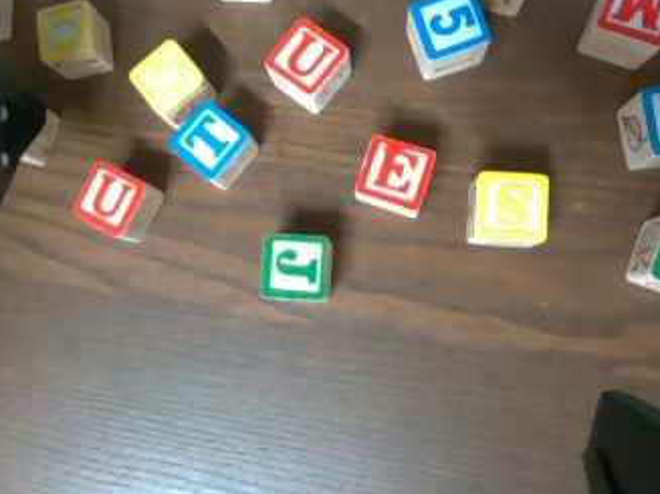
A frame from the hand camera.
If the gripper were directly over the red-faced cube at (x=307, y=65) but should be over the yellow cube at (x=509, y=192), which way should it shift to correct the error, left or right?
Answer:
Right
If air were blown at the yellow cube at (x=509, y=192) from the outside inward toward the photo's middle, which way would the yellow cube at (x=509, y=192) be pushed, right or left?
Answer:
Left
